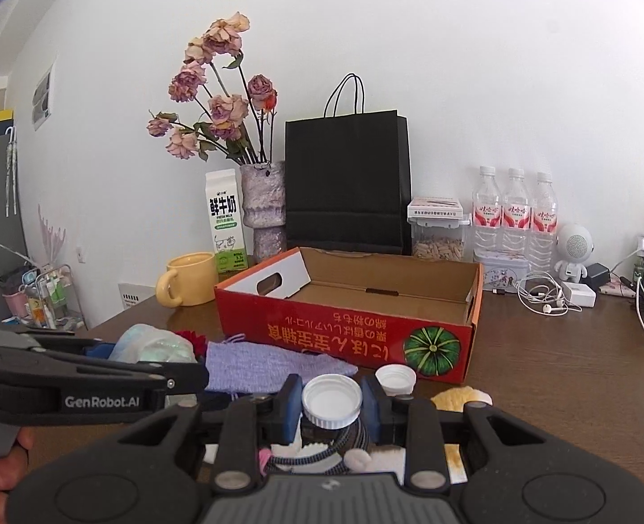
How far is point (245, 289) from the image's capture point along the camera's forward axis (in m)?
0.483

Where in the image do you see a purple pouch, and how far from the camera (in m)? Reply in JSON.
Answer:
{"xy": [269, 368], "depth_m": 0.314}

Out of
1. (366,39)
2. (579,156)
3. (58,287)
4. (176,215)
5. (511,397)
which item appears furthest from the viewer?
(58,287)

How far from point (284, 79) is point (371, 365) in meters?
0.720

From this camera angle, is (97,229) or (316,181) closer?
(316,181)

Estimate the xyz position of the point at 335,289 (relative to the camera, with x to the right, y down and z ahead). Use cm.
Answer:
(2.4, 5.0, 59.6)

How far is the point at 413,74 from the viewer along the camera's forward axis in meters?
0.631

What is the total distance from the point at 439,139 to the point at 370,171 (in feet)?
0.595

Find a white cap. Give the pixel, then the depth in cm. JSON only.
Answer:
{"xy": [332, 399], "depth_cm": 12.0}

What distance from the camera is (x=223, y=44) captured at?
48.0 cm

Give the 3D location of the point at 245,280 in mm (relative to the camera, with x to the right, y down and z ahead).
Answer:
(-114, 26, 487)

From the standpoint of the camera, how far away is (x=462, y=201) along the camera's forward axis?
26.07 inches

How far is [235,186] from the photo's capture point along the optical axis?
2.360 ft

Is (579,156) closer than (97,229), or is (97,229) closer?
(579,156)

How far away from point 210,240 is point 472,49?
88.1 cm

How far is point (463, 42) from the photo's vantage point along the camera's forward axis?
0.562 metres

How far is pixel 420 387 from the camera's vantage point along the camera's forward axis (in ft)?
1.032

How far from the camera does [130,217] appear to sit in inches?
44.92

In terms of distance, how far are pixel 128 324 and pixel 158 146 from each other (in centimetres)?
72.7
